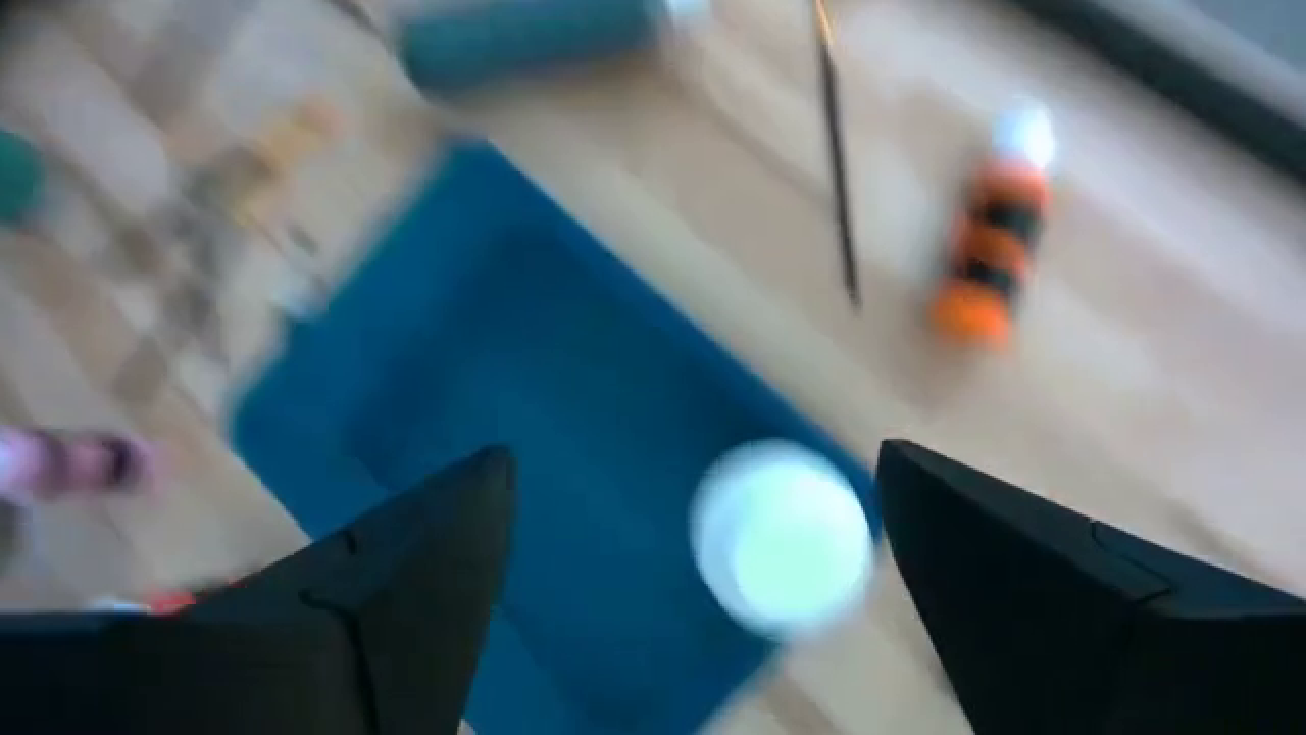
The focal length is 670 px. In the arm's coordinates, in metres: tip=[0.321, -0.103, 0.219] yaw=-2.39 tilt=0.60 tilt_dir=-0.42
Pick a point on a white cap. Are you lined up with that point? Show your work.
White cap: pixel (778, 531)
Spot straight below the gripper: (758, 478)
Gap right in the image: about 0.005 m
Gap up in the image: about -0.013 m
Image right, in the arm's axes = (cos(yaw), sin(yaw)) = (cos(-2.39), sin(-2.39)) = (-0.731, -0.683)
Image up, in the arm's axes = (-sin(yaw), cos(yaw)) = (0.683, -0.731)
Move = gap right * image right + gap up * image up = 0.005 * (-0.731, -0.683) + (-0.013) * (0.683, -0.731) = (-0.013, 0.006) m
Goal = tip + move = (0.321, -0.103) + (-0.013, 0.006) = (0.308, -0.097) m
Length of the move = sqrt((-0.013)^2 + 0.006^2) = 0.014 m
Lined up (within 0.02 m)? 0.014 < 0.02, so yes
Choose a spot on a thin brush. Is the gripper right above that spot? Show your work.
Thin brush: pixel (823, 37)
Spot straight below the gripper: (758, 478)
Gap right in the image: about 0.026 m
Gap up in the image: about 0.230 m
Image right, in the arm's axes = (cos(yaw), sin(yaw)) = (cos(-2.39), sin(-2.39)) = (-0.731, -0.683)
Image up, in the arm's axes = (-sin(yaw), cos(yaw)) = (0.683, -0.731)
Move = gap right * image right + gap up * image up = 0.026 * (-0.731, -0.683) + 0.230 * (0.683, -0.731) = (0.138, -0.186) m
Goal = tip + move = (0.321, -0.103) + (0.138, -0.186) = (0.459, -0.289) m
Length of the move = sqrt(0.138^2 + (-0.186)^2) = 0.232 m
Lined up (within 0.02 m)? 0.232 >= 0.02, so no
